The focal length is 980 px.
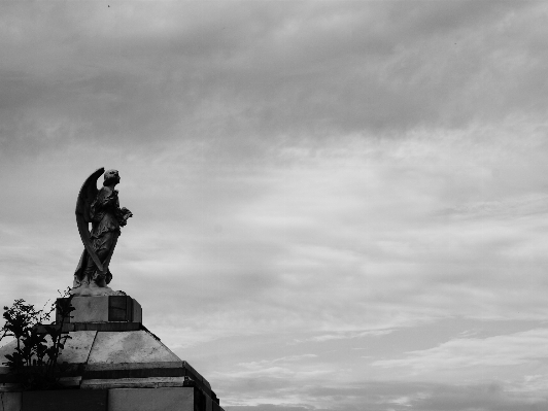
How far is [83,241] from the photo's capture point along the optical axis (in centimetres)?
1917

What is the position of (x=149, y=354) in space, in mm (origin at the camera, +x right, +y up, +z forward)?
(-2169, -2610, 17166)

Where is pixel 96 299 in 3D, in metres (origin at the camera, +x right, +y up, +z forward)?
(-3.32, -1.75, 18.36)

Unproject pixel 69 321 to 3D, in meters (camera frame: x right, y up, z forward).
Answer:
(-3.77, -2.15, 18.12)

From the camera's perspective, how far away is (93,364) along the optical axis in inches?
668

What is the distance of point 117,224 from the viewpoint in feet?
64.0

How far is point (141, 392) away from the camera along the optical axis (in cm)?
1665

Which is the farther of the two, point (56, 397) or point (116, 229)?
point (116, 229)

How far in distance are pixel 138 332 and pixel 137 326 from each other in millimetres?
162

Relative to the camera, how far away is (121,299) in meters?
18.4

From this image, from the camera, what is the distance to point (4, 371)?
56.1 feet

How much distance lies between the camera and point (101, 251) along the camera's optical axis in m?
19.2

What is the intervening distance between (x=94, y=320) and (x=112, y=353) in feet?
3.88

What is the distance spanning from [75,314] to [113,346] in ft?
4.09

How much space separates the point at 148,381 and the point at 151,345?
83cm

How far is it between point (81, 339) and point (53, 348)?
0.94 m

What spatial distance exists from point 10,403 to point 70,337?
1485 millimetres

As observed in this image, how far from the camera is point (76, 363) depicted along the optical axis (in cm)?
1700

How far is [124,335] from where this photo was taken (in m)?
17.8
